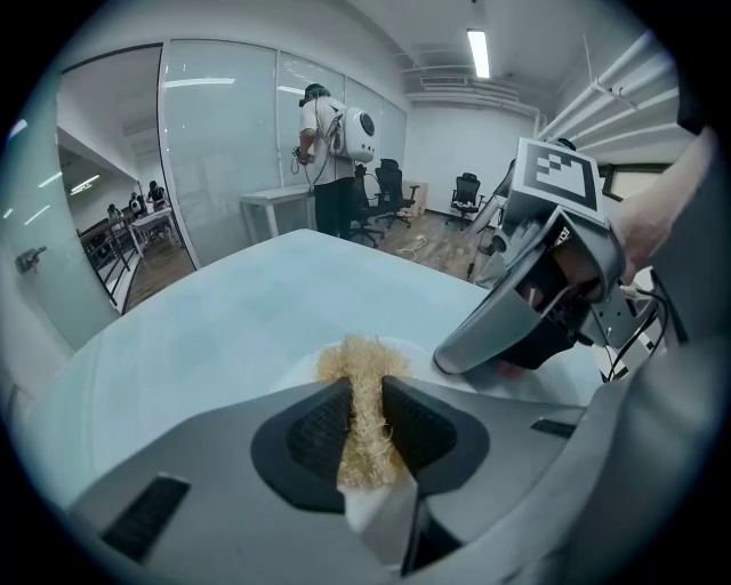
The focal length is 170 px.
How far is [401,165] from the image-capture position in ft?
11.606

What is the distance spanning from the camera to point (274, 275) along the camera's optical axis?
0.733 ft

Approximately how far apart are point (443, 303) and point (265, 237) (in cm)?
192.6

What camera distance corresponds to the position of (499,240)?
0.422 ft

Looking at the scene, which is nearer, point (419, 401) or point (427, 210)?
point (419, 401)

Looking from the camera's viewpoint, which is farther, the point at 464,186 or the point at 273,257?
the point at 464,186

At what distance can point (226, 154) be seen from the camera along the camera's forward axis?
102.8cm

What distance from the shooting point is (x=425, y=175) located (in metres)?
3.483

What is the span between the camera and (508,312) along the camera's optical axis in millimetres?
84

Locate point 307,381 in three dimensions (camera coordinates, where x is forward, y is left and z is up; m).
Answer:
(0.111, 0.039, -0.066)

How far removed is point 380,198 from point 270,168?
156.6cm

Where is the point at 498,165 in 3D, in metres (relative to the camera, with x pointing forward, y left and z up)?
(2.533, -2.824, 2.576)

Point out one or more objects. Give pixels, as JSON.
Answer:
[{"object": "scrubber", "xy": [356, 355]}]

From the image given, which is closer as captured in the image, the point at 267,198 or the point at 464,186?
the point at 267,198

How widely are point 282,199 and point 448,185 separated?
3.755 meters

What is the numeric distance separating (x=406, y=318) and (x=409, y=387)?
0.092m

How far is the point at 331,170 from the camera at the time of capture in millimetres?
1078

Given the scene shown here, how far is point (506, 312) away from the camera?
0.279 feet
